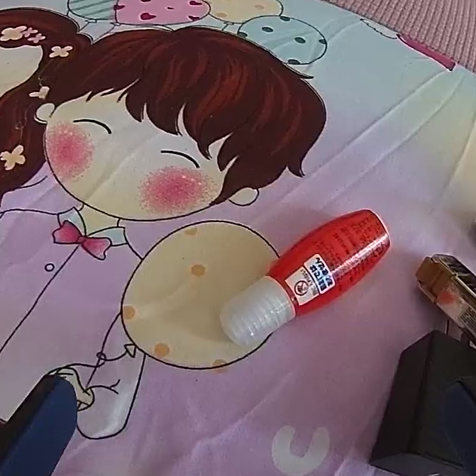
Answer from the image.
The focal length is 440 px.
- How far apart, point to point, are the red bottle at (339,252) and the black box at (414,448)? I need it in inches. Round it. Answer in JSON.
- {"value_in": 3}
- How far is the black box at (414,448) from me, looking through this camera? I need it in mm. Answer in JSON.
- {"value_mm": 127}
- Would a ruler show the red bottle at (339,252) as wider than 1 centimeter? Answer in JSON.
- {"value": true}
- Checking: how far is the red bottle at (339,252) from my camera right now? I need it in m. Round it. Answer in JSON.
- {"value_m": 0.17}
